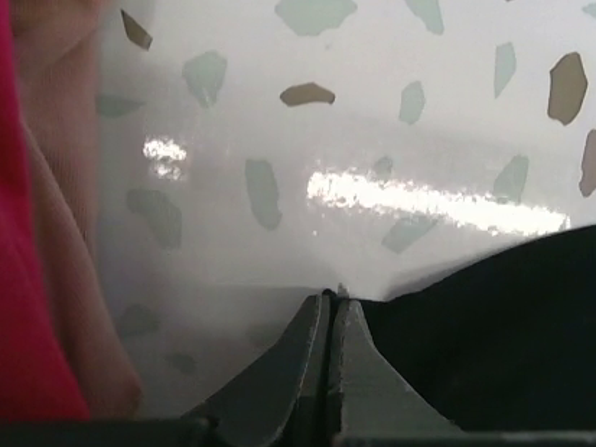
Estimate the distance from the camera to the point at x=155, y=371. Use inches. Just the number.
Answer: 5.9
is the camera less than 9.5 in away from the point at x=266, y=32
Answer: yes
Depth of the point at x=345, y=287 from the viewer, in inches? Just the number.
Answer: 6.0
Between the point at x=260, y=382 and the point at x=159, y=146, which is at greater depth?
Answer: point at x=159, y=146
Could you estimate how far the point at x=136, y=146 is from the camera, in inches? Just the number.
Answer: 5.8
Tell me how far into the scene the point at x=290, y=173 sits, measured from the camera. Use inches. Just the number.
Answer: 5.9
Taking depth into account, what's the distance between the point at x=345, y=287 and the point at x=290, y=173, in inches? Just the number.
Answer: 1.3
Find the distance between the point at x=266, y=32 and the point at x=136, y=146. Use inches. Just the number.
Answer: 1.7
